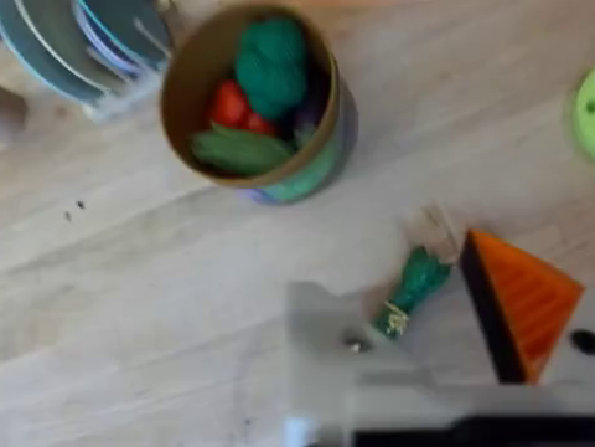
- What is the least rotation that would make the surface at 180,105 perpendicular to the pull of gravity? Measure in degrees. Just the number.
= 80
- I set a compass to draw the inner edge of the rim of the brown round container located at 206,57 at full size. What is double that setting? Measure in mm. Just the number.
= 134
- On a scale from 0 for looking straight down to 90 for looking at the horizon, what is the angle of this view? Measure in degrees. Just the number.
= 20
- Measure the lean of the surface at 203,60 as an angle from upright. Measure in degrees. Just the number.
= 14
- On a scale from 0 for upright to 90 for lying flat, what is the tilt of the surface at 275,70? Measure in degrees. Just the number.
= 64
